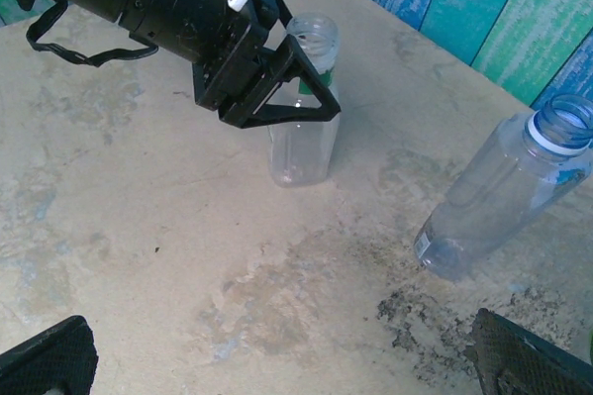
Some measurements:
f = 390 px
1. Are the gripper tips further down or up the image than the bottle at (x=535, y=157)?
down
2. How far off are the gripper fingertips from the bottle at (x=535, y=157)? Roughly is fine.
19 cm
